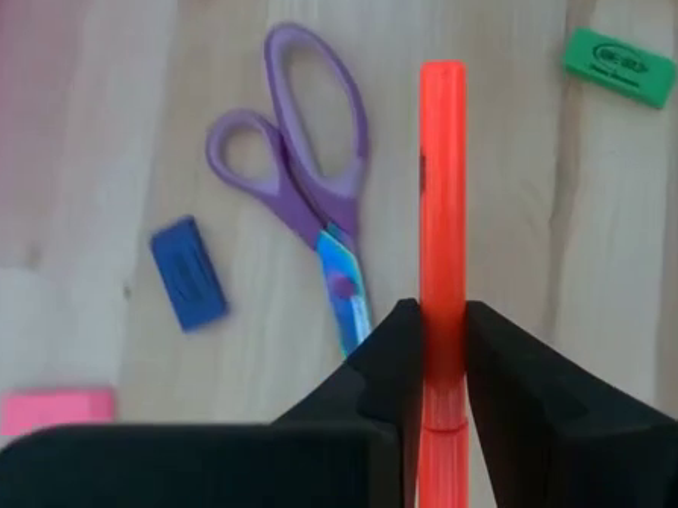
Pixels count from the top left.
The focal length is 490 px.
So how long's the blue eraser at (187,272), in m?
Approximately 0.048 metres.
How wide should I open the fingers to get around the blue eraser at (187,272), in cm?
My estimate is 2.3 centimetres.
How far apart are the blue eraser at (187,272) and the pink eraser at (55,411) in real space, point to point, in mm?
The distance is about 86 millimetres.
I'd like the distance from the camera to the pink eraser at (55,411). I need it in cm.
The depth is 21.7 centimetres.
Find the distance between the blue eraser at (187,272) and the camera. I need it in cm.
About 21.8 centimetres.
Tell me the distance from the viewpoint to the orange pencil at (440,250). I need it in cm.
9.8 centimetres from the camera.
